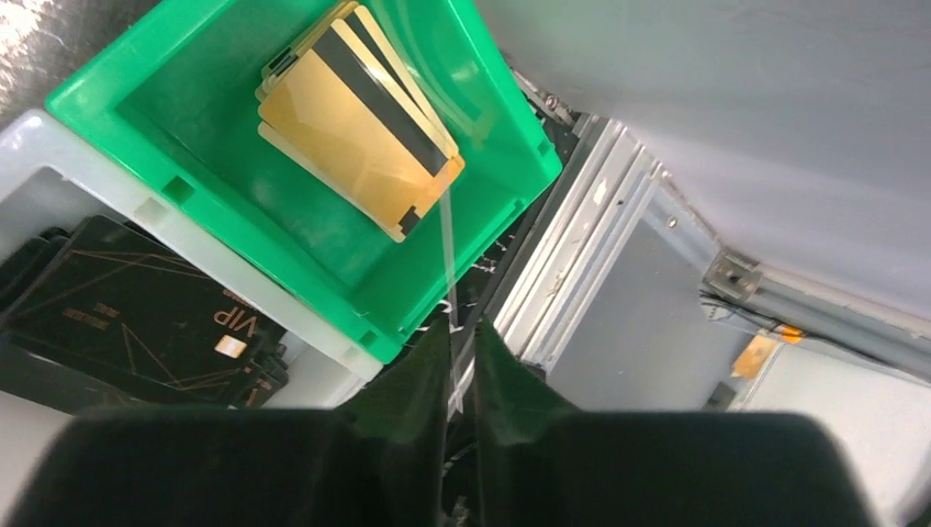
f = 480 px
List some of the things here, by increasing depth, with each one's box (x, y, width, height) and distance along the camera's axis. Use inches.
- white plastic bin: [0, 111, 382, 296]; 5.1 in
- black VIP card: [0, 235, 67, 77]; 7.0 in
- black VIP card: [0, 343, 144, 71]; 7.1 in
- green plastic bin: [47, 0, 514, 362]; 7.3 in
- black VIP card: [5, 216, 278, 188]; 7.4 in
- gold card: [256, 0, 103, 101]; 7.8 in
- gold card: [344, 5, 111, 139]; 8.0 in
- gold card: [259, 21, 205, 221]; 8.2 in
- black VIP card: [237, 373, 50, 34]; 9.5 in
- aluminum profile frame: [494, 117, 226, 254]; 14.6 in

